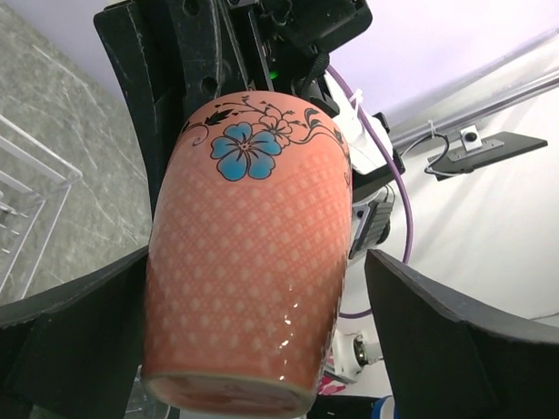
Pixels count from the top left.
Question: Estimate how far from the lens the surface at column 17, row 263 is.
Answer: It's roughly 45.1 centimetres from the lens.

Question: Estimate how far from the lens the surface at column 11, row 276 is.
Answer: It's roughly 43.9 centimetres from the lens.

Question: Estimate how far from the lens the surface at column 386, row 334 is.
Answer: It's roughly 11.8 centimetres from the lens.

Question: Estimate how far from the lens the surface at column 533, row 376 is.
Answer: It's roughly 5.2 centimetres from the lens.

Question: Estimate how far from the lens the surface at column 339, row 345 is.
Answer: It's roughly 119.0 centimetres from the lens.

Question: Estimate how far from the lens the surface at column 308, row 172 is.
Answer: It's roughly 11.8 centimetres from the lens.

